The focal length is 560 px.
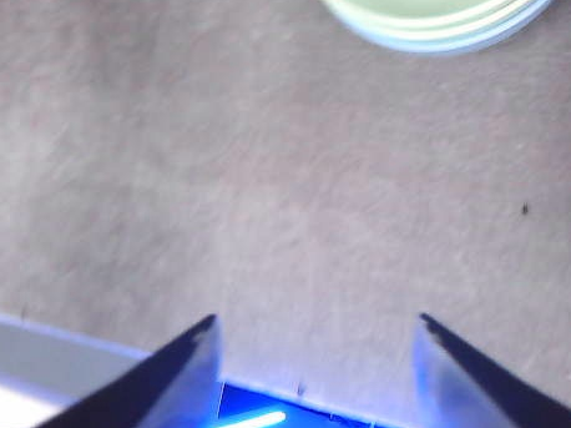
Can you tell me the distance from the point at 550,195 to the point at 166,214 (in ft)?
0.769

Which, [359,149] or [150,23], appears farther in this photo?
[150,23]

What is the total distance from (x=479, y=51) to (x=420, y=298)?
0.139 meters

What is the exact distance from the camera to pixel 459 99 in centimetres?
30.5

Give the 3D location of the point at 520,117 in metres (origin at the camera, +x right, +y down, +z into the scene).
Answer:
(0.124, -0.051, 0.291)

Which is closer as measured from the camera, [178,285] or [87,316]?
[178,285]

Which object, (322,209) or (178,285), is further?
(178,285)

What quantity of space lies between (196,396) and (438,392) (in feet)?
0.131

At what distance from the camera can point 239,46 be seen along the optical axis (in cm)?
36.5

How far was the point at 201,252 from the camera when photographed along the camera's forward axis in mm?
364

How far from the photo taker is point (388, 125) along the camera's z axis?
0.321m

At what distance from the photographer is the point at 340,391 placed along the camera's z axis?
31.8 centimetres

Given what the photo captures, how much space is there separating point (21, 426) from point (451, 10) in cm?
39.9

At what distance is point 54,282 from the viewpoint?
1.345ft

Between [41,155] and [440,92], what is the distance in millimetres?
289

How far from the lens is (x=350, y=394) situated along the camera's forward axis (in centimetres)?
31.5

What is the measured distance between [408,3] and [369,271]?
154mm

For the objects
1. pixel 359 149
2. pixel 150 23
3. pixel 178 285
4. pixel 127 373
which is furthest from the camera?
pixel 150 23

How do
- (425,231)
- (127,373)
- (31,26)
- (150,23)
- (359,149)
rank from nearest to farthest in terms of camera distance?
(127,373) < (425,231) < (359,149) < (150,23) < (31,26)

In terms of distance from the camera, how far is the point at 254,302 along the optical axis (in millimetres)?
345

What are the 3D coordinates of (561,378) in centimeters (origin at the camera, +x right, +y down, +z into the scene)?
(13.7, 8.2, 27.2)

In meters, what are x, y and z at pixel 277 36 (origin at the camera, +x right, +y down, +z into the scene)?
(-0.005, -0.111, 0.355)

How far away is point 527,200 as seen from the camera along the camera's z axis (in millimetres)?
286
